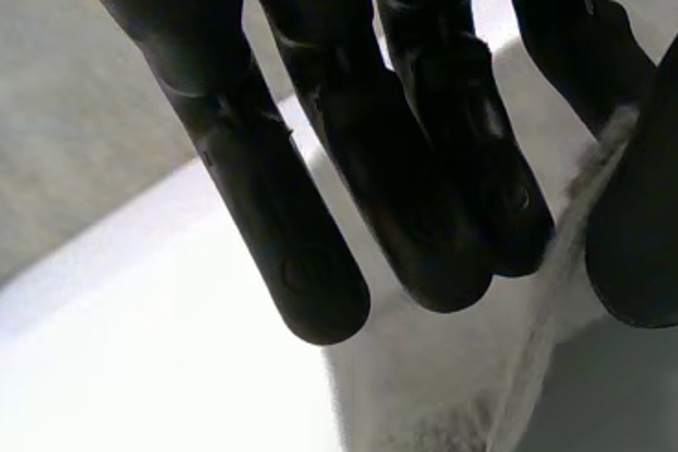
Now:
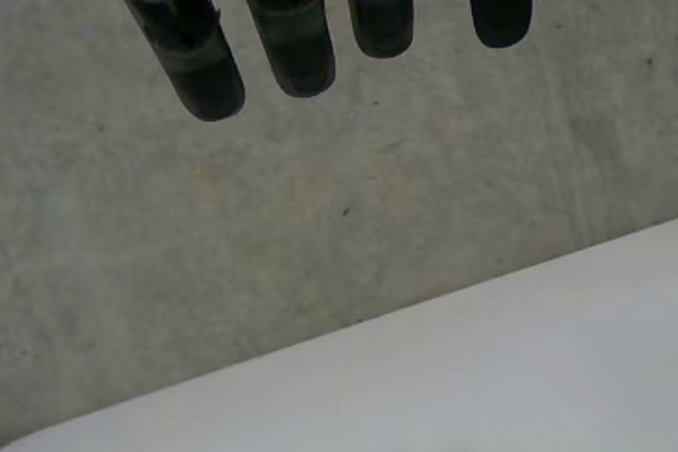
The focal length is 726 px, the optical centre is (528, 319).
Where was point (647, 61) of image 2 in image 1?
out of view
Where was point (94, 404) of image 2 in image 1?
[63, 237]
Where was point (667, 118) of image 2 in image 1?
out of view
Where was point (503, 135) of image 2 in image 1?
out of view
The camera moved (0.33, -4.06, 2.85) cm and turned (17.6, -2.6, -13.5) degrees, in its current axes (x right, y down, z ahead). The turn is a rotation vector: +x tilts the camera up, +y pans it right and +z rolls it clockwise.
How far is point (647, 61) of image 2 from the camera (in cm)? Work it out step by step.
Match in image 1: out of view, so can't triangulate
Depth by eye ≈ 67.5 cm
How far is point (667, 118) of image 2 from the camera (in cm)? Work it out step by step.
Match in image 1: out of view, so can't triangulate
Depth by eye ≈ 69.6 cm
